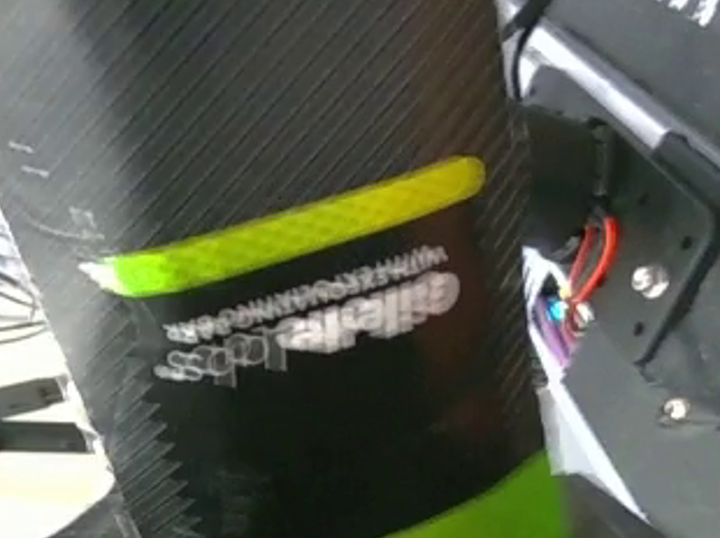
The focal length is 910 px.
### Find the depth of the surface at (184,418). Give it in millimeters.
Around 89 millimetres.

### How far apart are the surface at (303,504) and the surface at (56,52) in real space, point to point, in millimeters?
Around 50 millimetres.

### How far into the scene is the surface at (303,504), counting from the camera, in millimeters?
Around 95 millimetres.

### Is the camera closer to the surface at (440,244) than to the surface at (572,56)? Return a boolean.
True

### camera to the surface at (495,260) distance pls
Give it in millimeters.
Around 92 millimetres.

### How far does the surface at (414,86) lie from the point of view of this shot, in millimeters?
Around 84 millimetres.

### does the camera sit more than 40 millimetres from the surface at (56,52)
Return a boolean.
True

